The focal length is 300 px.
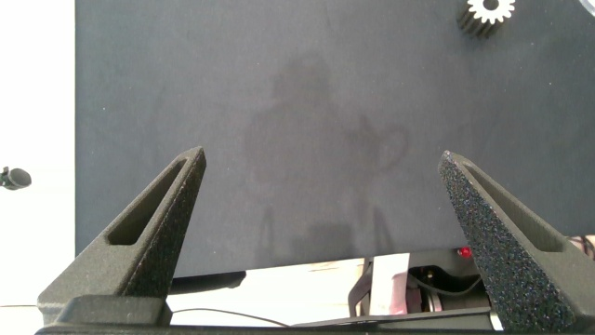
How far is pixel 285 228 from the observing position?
11.79 inches

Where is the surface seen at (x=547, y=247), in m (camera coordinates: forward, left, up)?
(0.082, -0.069, -0.022)

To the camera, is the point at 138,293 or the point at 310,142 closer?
the point at 138,293

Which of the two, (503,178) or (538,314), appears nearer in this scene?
(538,314)

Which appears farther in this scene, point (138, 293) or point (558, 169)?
point (558, 169)

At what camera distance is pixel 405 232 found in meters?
0.291

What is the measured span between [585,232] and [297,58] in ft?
1.062

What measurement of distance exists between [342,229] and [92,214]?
0.260 meters

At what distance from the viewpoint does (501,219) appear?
8.6 centimetres

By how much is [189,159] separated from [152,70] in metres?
0.273

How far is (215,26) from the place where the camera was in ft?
1.098

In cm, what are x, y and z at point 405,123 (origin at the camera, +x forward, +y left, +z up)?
(30.5, -11.0, 4.4)

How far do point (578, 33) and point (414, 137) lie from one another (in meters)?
0.197

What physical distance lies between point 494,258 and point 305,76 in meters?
0.265

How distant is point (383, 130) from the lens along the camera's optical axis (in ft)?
1.001

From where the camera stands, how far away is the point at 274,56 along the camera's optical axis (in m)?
0.325

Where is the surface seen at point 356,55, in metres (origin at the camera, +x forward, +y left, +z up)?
(0.318, -0.063, 0.118)

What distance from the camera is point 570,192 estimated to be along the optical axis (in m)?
0.284

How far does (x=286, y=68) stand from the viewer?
1.056 ft

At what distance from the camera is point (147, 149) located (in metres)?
0.320

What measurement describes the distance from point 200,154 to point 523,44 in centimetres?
35.1
